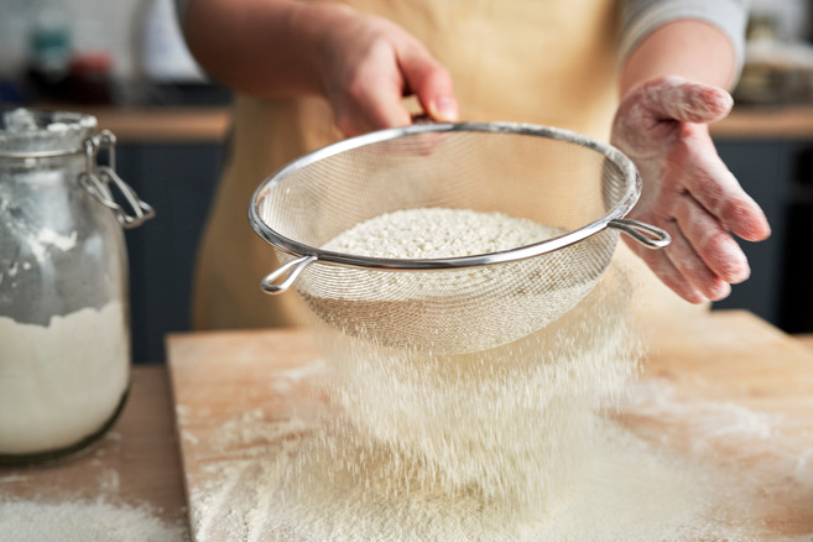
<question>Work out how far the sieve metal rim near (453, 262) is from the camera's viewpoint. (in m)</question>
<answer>~0.699 m</answer>
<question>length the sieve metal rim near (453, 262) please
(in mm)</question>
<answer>~211 mm</answer>
